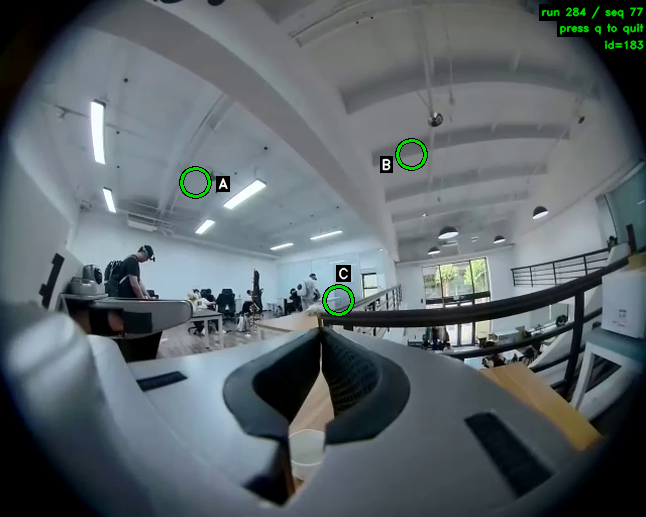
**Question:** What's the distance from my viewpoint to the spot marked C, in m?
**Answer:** 5.38

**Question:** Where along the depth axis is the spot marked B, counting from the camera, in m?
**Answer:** 2.48

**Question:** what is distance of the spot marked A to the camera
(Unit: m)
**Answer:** 2.85

